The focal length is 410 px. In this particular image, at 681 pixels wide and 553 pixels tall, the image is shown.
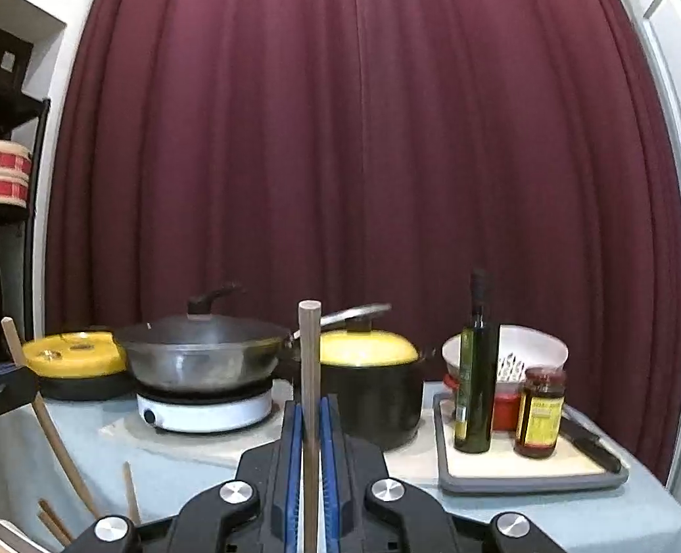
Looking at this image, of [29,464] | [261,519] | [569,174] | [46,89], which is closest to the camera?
[261,519]

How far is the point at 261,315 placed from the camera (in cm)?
102.4

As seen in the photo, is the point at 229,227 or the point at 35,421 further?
the point at 229,227

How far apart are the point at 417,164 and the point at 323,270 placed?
354mm

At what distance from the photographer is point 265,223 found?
1.019 meters

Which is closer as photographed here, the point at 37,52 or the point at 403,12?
the point at 403,12

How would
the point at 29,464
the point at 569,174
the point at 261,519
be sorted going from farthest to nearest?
the point at 569,174 → the point at 29,464 → the point at 261,519

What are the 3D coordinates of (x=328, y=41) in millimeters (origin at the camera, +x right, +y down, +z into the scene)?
(-20, -660, 991)

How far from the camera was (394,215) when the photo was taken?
0.931 m

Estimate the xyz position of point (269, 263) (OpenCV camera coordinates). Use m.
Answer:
(-0.179, -0.034, 1.019)

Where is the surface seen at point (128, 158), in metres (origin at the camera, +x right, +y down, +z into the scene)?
(-0.632, -0.371, 1.067)

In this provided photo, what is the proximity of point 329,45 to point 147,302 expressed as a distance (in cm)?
88.9

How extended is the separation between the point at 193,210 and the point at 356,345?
67.6cm

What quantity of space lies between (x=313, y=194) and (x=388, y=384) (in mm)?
588

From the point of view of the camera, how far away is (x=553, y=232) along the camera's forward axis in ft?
2.790

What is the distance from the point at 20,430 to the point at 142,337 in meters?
0.335

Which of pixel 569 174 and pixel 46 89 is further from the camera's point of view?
pixel 46 89

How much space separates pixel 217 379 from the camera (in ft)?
1.948

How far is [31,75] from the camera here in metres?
1.004

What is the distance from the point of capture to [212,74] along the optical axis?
1.049 m

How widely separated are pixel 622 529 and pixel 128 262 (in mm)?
1282

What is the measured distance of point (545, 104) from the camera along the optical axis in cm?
84.4

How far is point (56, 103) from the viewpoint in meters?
1.006
